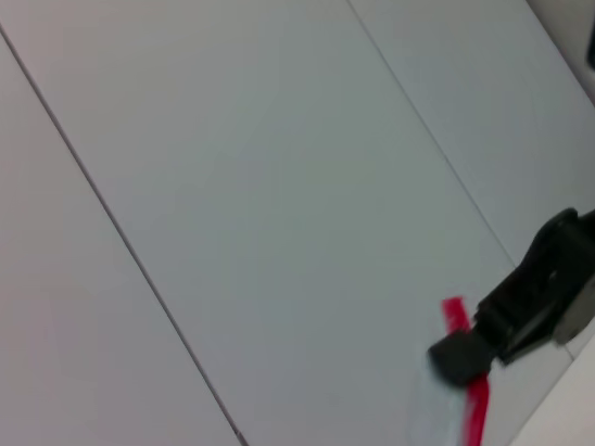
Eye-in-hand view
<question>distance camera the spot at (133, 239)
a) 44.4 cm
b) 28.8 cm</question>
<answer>a</answer>
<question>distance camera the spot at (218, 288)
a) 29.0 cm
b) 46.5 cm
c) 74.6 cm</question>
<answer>b</answer>
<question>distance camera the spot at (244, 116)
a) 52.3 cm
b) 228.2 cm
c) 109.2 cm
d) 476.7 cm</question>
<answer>a</answer>
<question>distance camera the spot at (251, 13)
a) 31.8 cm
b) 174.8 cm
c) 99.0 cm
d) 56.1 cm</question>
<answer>d</answer>
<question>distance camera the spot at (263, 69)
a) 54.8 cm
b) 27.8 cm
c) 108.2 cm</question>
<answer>a</answer>
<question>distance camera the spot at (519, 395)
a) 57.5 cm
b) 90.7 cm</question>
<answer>a</answer>
